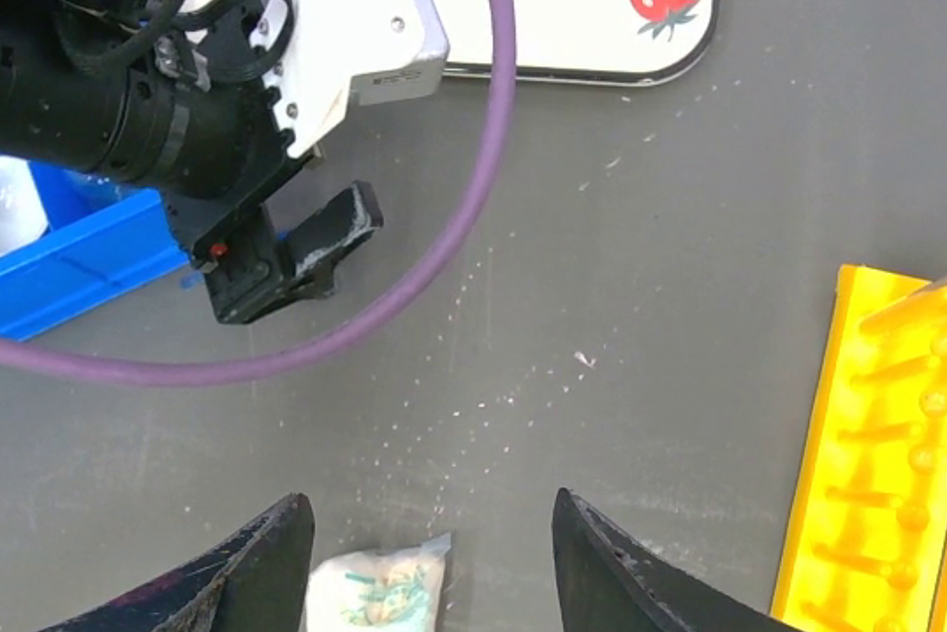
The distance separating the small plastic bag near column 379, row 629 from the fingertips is 24.3cm.
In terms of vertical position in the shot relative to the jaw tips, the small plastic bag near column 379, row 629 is further down.
